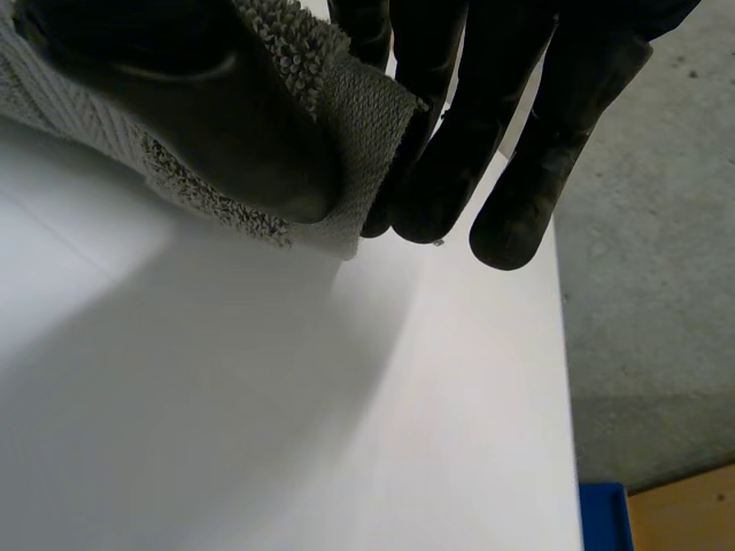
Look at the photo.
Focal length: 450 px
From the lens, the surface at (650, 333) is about 0.687 m away.
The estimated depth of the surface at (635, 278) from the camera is 0.652 m.
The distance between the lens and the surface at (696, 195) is 0.573 m.
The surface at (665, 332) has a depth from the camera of 0.678 m.
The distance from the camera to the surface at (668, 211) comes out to 0.592 m.
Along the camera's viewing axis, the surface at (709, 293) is 0.629 m out.
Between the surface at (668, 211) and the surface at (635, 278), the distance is 0.107 m.
